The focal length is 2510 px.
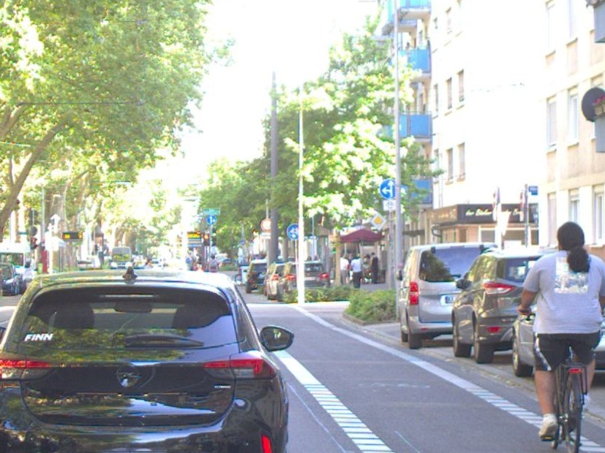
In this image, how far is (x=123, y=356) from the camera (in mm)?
12501

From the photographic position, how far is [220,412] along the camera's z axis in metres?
12.6

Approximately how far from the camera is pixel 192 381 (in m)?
12.5

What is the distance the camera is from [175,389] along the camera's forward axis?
12.5 metres

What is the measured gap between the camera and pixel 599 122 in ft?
227

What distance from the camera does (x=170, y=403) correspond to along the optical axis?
12485mm

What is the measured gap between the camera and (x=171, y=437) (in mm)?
12439

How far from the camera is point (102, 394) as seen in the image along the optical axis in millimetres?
12462

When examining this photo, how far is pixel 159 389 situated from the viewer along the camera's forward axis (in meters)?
12.5
